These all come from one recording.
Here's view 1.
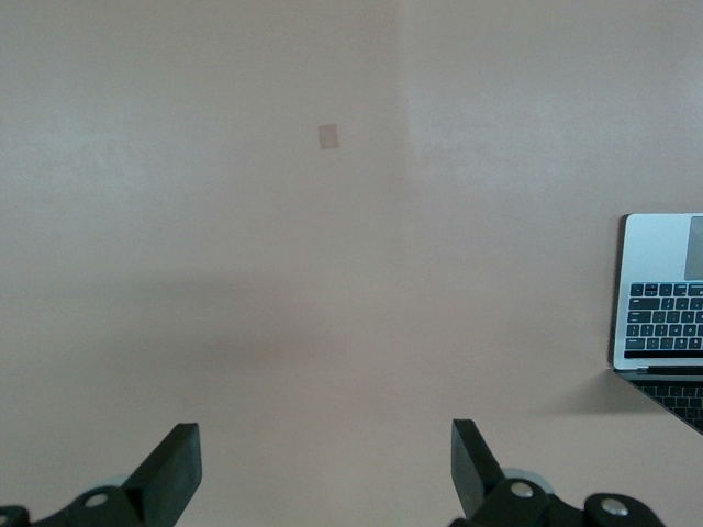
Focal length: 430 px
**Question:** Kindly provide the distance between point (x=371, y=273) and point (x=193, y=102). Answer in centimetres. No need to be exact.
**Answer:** 31 centimeters

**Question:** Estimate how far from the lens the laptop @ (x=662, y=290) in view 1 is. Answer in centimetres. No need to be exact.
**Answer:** 56 centimeters

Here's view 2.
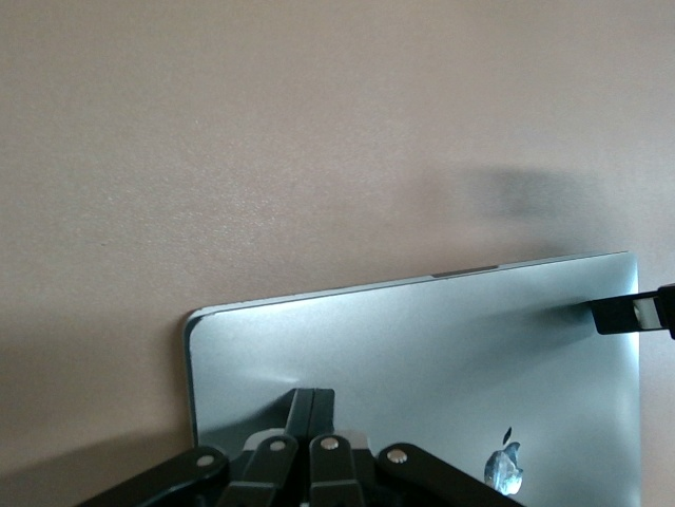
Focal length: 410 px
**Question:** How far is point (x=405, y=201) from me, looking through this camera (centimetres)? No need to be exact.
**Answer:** 22 centimeters

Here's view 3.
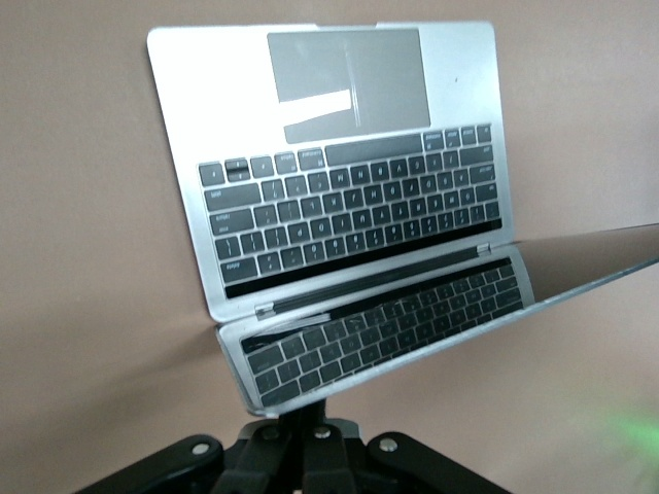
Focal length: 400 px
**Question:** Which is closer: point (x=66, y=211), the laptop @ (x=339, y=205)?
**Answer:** Point (x=66, y=211)

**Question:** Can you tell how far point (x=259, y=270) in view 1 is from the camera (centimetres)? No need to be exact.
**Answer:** 56 centimeters

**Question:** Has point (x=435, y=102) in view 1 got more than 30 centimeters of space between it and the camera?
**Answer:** Yes

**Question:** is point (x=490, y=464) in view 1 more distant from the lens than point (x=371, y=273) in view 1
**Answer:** No

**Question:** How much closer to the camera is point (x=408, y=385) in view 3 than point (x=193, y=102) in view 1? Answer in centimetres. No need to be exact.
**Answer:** 15 centimeters

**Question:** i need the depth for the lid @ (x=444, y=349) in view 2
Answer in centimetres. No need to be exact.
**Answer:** 22 centimeters

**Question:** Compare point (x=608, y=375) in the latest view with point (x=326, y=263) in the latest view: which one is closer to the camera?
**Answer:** Point (x=326, y=263) in the latest view

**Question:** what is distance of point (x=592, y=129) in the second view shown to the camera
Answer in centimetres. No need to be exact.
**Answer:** 31 centimeters

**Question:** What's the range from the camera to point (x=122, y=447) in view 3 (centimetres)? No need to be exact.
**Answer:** 29 centimeters

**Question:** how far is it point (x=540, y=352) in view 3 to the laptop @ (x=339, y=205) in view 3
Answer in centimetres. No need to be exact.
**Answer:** 30 centimeters

